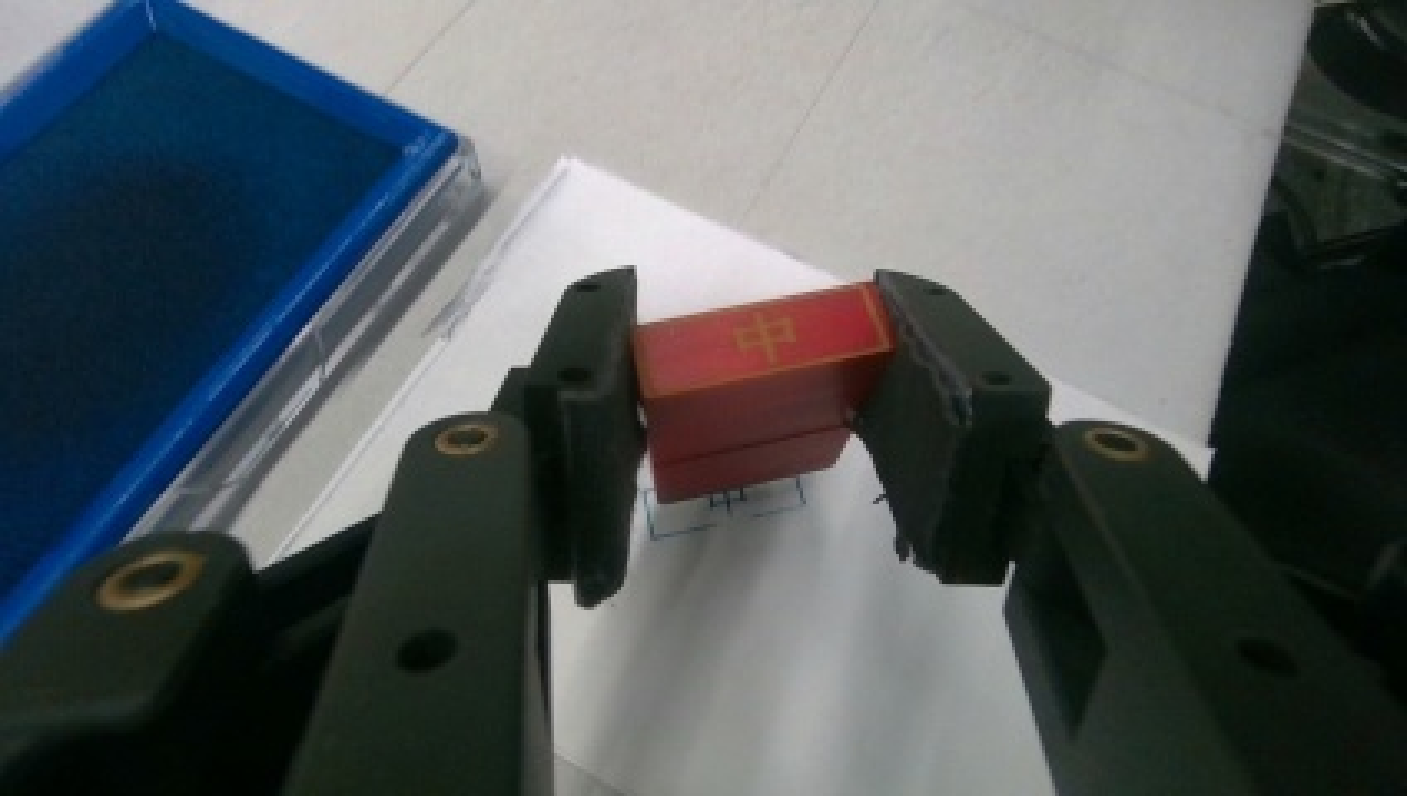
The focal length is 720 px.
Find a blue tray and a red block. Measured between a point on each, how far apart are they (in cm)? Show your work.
Blue tray: at (214, 174), depth ≈ 14.4 cm
Red block: at (758, 373), depth ≈ 8.1 cm
Offset across the image ≈ 11.3 cm
Depth offset = 14.4 - 8.1 = 6.3 cm
Straight-line distance = √(offset across the image² + depth offset²) = √(11.3² + 6.3²) = 12.9 cm
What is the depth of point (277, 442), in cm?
13.7
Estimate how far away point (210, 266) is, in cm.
13.6
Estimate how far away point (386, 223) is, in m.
0.142
